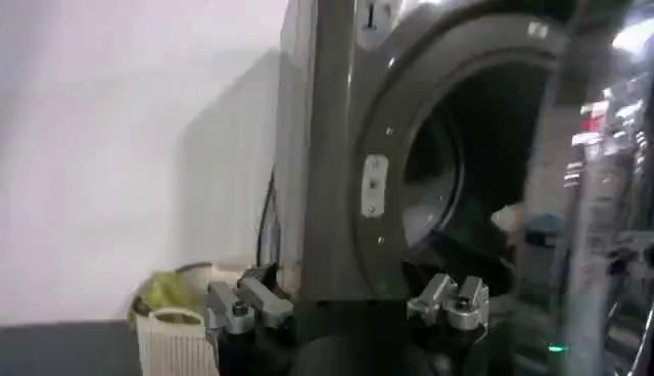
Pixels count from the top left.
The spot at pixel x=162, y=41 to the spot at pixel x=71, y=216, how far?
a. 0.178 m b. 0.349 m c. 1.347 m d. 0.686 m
d

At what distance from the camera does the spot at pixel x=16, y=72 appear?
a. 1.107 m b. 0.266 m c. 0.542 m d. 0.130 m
a

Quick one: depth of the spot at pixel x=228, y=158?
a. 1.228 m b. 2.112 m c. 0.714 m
a

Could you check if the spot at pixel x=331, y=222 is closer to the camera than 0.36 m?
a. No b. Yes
a

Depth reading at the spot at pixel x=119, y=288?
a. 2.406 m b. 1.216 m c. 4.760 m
b

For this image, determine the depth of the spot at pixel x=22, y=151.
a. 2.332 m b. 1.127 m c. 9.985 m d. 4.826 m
b

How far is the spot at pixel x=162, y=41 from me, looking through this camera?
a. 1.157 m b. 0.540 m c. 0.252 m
a

